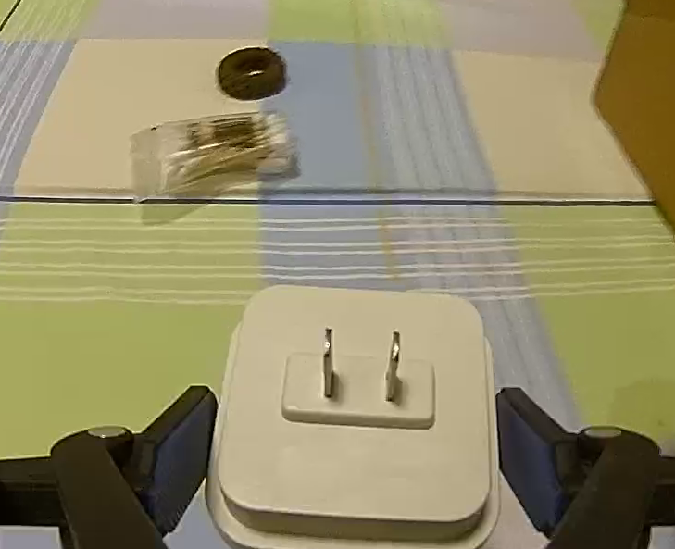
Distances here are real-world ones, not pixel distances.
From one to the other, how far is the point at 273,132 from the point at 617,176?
0.772ft

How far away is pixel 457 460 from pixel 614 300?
279 mm

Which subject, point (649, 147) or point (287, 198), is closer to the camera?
point (287, 198)

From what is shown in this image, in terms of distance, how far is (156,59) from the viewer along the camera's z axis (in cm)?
46.8

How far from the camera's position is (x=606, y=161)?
453 mm

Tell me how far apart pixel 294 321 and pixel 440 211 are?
0.879 feet

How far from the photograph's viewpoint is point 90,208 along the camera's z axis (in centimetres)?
37.0

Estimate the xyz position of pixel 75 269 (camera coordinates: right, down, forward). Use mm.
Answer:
(-136, -1, 341)

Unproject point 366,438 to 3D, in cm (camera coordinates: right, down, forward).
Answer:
(0.5, 3.1, 12.6)

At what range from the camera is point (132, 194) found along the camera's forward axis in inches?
14.99

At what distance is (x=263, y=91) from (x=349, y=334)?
0.336m

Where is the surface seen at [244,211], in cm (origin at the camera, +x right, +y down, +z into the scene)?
(-5.2, -3.5, 38.3)

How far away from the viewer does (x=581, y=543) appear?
70 millimetres

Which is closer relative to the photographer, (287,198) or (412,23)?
(287,198)

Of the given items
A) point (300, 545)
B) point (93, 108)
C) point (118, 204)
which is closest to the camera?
point (300, 545)

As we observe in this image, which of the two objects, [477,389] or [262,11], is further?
[262,11]

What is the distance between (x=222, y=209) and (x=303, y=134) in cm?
8.3

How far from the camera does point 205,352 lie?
31.9 centimetres

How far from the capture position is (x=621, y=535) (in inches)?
2.81

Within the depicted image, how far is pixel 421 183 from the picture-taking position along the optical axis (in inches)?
16.27

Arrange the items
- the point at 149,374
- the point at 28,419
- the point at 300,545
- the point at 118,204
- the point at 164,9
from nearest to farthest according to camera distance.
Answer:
the point at 300,545 → the point at 28,419 → the point at 149,374 → the point at 118,204 → the point at 164,9

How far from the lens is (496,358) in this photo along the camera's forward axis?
1.097 ft

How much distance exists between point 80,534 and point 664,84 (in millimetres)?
435
